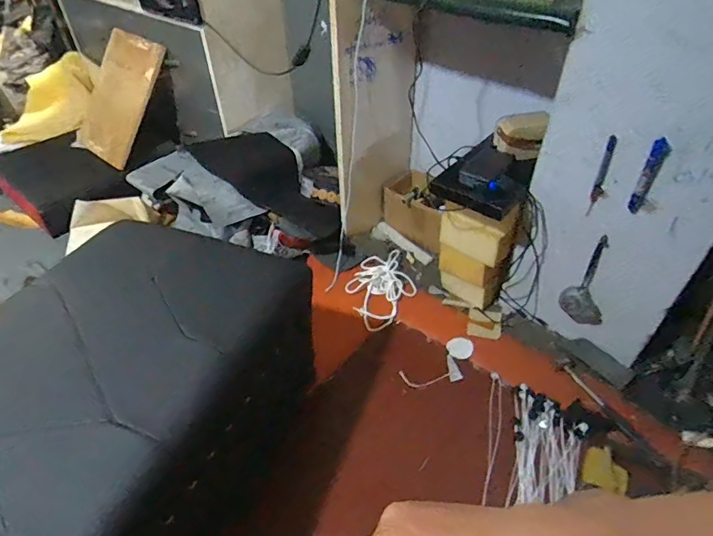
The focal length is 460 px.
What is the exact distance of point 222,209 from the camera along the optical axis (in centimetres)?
122.7

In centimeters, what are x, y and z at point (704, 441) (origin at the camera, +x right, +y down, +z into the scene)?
(73.4, 36.5, 96.4)

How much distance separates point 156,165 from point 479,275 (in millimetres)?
1055

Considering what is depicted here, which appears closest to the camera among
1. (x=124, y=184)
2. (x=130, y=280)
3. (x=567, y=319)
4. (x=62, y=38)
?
(x=130, y=280)

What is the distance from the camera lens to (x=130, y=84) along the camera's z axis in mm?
1506

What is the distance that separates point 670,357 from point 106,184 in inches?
65.22

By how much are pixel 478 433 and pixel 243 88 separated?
1163 millimetres

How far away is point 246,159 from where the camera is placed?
1383 mm

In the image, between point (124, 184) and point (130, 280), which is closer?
point (130, 280)

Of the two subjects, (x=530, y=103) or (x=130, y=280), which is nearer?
(x=130, y=280)

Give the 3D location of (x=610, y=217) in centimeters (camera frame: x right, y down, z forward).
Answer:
(52.3, -10.5, 94.3)

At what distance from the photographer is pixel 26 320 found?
0.692m

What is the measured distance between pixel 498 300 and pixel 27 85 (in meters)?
1.998

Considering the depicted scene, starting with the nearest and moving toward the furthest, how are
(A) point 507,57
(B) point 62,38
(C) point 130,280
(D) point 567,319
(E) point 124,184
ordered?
(C) point 130,280 < (A) point 507,57 < (D) point 567,319 < (E) point 124,184 < (B) point 62,38

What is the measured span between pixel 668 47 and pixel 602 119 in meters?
0.176

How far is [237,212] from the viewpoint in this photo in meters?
1.227

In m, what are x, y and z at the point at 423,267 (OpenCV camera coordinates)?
(0.191, -0.001, 1.309)

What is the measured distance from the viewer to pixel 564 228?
98.9 centimetres

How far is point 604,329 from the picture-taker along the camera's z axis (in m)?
1.085

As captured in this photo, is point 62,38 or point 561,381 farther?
point 62,38

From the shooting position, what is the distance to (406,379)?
104.3 centimetres

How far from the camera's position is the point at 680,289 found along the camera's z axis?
108.3 centimetres

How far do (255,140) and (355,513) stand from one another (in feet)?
3.441
